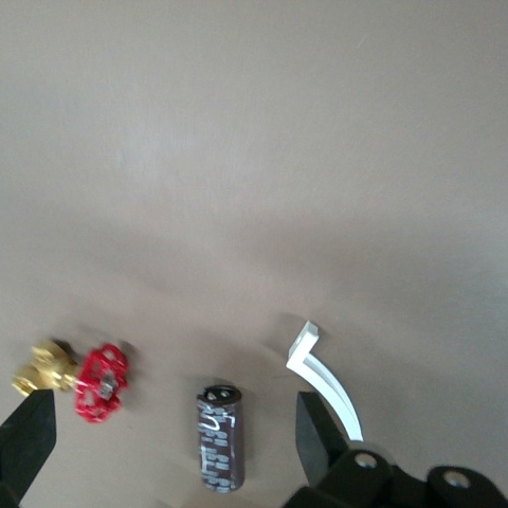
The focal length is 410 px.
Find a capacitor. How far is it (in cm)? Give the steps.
Location: (219, 437)
Opposite edges: (199, 439), (244, 437)
Size in the image = √((244 - 199)² + (439 - 437)²) = 45 px
Real size ≈ 3.0 cm
Distance from the camera = focal length × real size / size in the image = 410 × 3.0 / 45 = 27.3 cm
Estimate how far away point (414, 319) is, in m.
0.249
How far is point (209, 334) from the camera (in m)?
0.281
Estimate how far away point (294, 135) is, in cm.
25.2
